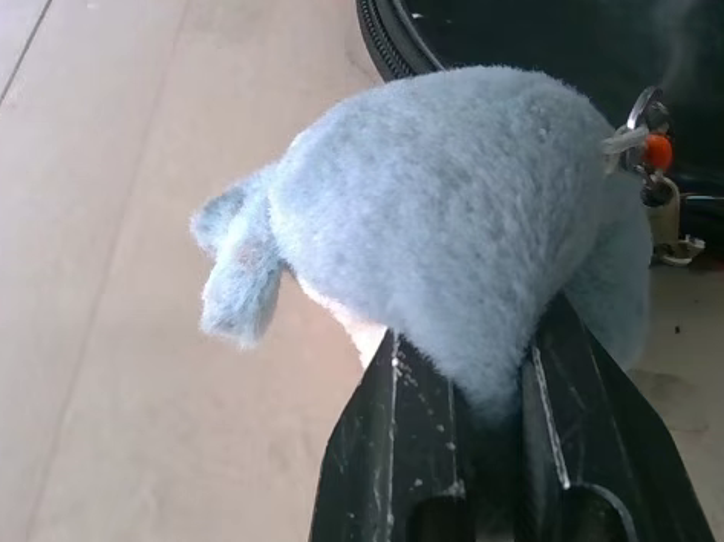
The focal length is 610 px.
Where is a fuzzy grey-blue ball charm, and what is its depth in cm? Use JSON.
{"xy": [447, 218], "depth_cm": 7.0}
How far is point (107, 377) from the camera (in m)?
0.131
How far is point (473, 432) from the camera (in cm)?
6.7
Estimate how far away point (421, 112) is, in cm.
7.8
